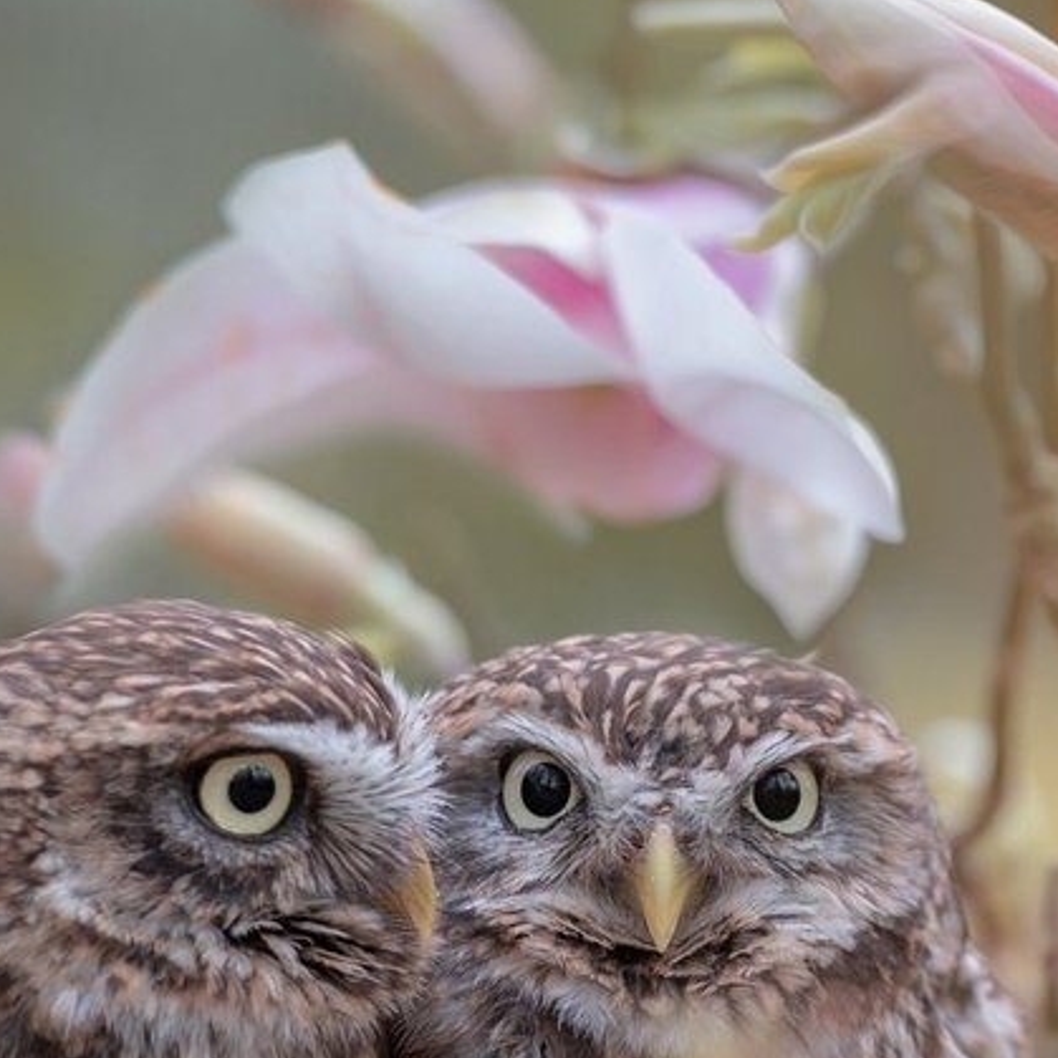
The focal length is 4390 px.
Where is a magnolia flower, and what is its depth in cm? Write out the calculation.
Pixel: (491, 364)
Edge pixels: (119, 329), (852, 412)
Size in the image = sqrt((852 - 119)**2 + (412 - 329)**2) = 738 px
Physical size ~ 13.2 cm
Depth = focal length * physical size / size in the image = 4390 * 13.2 / 738 = 78.5 cm
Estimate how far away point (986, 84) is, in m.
0.657
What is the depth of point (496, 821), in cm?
80.8
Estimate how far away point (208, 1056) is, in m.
0.738
